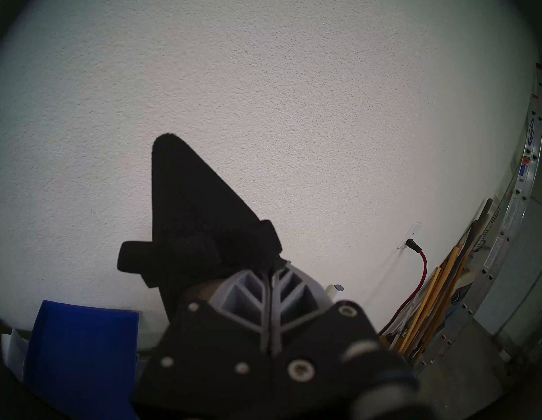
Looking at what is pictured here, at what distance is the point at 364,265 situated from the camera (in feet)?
2.255

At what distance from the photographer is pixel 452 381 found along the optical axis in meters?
1.323

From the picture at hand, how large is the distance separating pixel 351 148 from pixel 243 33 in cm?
27.1

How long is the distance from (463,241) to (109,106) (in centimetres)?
180.0

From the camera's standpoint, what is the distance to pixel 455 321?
142.3 cm

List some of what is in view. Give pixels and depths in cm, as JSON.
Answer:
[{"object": "black flat", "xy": [188, 209], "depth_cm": 12.7}]

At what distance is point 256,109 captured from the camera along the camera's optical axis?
0.287 metres

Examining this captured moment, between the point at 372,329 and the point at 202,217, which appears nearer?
the point at 372,329

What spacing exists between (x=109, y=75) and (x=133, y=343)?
1.272 ft

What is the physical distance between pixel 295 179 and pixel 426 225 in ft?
2.303

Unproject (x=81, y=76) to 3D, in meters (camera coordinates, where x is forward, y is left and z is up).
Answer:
(0.179, 0.202, 0.141)

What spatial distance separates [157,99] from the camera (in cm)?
23.0

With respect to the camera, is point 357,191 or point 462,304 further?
point 462,304

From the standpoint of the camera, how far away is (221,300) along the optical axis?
0.274 ft

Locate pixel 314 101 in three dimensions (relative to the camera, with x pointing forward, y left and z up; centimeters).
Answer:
(31.8, -6.6, 16.5)

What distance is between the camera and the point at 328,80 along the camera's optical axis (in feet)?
1.014

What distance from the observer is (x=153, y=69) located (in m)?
0.211

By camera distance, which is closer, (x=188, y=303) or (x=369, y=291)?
(x=188, y=303)
